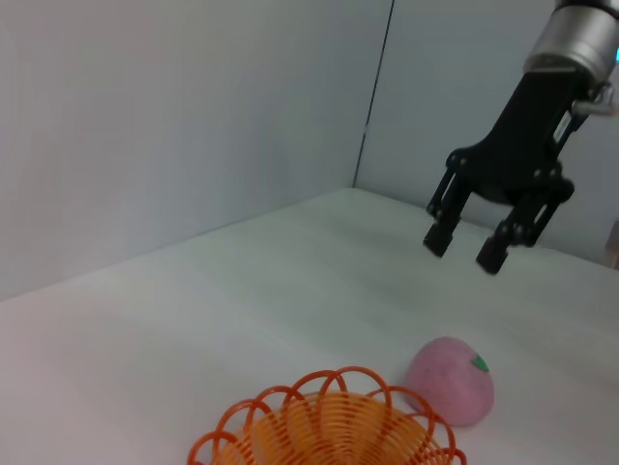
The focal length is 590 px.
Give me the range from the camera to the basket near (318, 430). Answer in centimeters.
34.5
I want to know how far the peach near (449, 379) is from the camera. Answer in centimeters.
40.2
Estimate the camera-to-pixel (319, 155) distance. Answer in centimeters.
82.0
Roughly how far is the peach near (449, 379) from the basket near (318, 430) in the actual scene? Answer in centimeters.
10.8
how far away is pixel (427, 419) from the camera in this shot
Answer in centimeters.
41.2
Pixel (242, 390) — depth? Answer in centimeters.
41.0
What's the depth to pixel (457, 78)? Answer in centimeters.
82.6
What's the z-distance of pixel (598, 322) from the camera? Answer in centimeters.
61.3
